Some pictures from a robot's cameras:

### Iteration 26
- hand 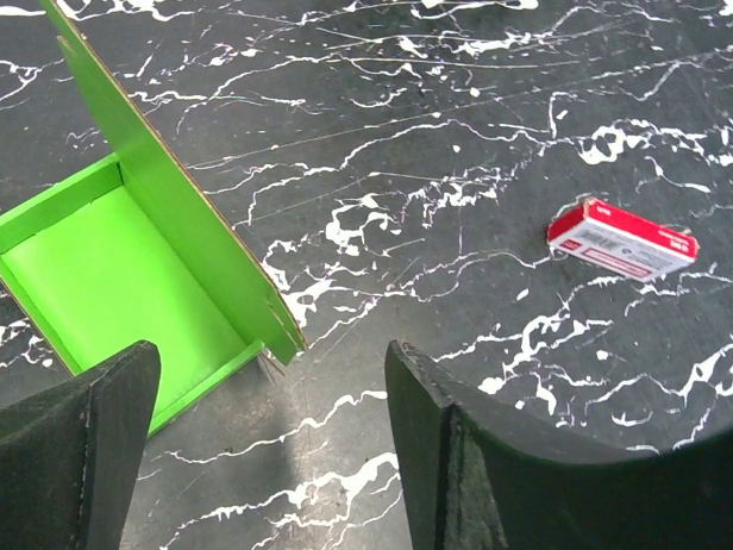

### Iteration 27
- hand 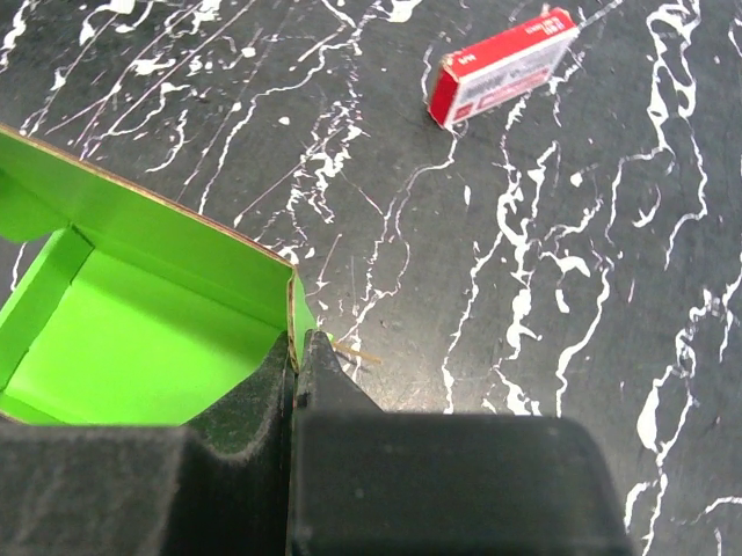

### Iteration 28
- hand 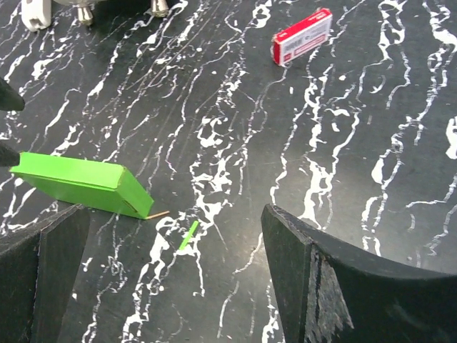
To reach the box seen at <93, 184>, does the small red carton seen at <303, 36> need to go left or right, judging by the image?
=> left
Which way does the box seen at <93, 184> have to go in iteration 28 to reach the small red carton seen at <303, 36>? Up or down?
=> up
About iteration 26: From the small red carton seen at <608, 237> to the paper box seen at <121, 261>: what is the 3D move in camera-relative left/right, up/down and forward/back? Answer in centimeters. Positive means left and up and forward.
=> 27.4, -1.5, -2.1
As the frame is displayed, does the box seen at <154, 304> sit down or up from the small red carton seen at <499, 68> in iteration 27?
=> down
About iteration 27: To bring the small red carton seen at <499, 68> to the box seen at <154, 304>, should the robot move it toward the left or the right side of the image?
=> left
